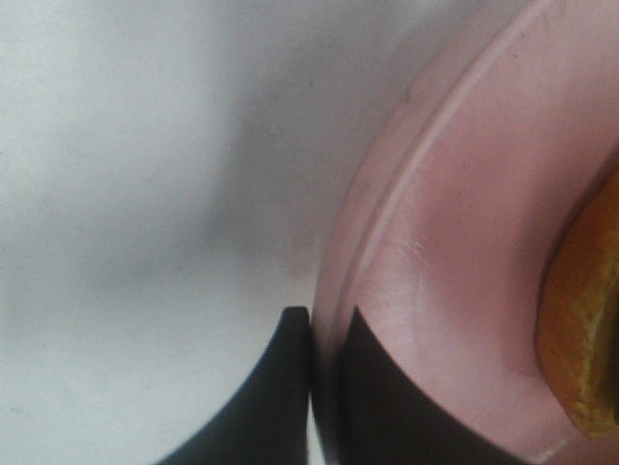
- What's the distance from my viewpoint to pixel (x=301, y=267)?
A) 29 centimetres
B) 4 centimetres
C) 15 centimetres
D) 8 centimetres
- C) 15 centimetres
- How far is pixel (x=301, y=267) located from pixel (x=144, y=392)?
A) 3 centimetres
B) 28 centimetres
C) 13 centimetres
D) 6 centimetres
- D) 6 centimetres
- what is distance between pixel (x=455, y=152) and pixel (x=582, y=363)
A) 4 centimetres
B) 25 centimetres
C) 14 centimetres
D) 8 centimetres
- D) 8 centimetres
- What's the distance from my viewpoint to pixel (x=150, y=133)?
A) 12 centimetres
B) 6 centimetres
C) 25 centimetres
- A) 12 centimetres
